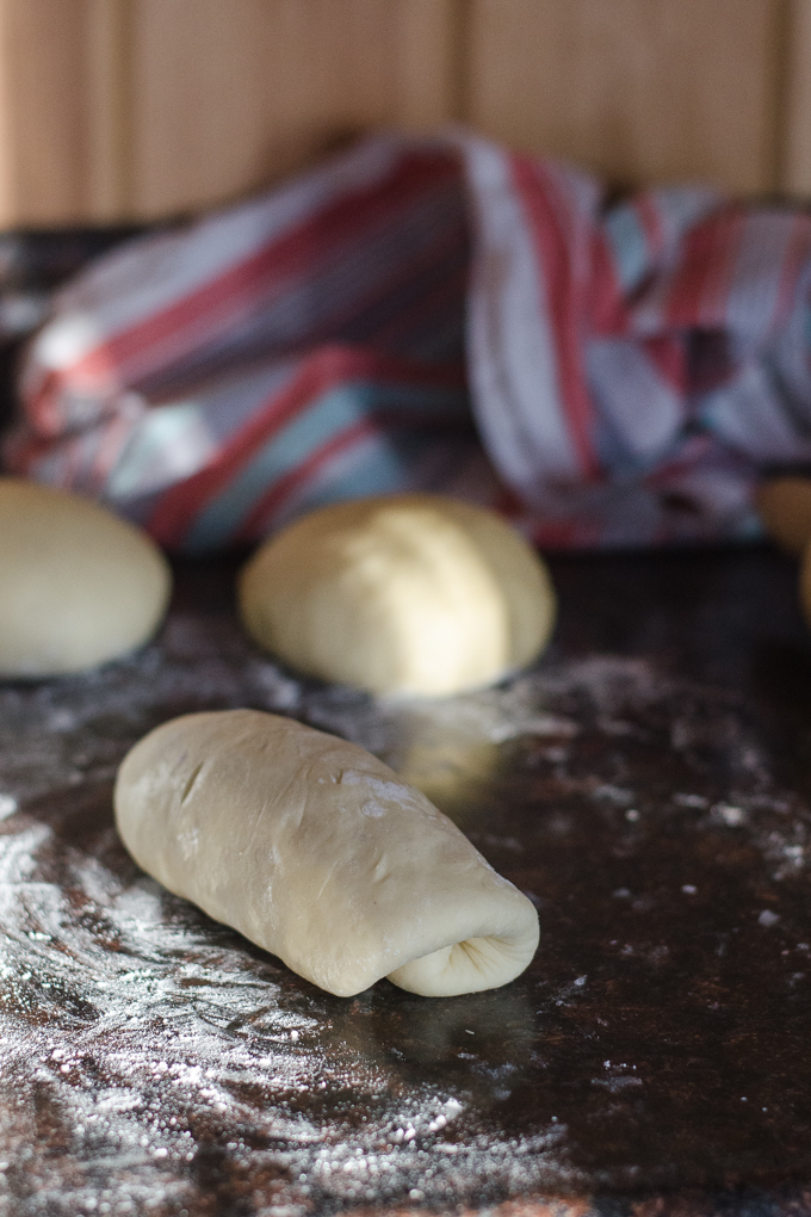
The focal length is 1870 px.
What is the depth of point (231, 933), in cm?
53.0
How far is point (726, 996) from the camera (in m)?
0.501
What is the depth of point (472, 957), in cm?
50.2
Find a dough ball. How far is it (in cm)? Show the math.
Location: (319, 856)
Endpoints: (125, 757), (526, 965)
Size in the image = √((526 − 125)² + (965 − 757)²) = 452 px
Real size ≈ 12.5 cm
Depth = focal length × real size ÷ size in the image = 1870 × 12.5 ÷ 452 = 51.7 cm
